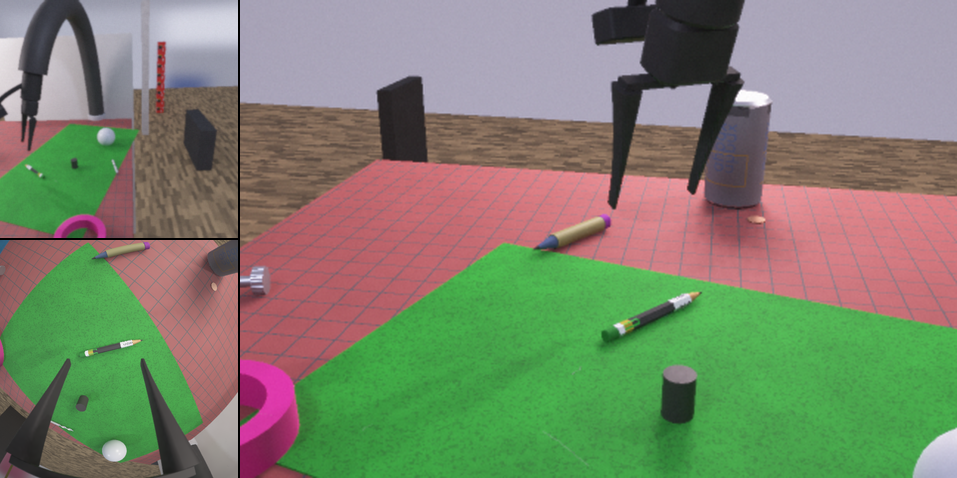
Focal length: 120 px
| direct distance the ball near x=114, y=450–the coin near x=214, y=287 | 448 mm |
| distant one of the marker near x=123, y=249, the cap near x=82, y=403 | the cap |
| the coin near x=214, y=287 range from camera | 174 mm |
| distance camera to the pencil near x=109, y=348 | 202 mm |
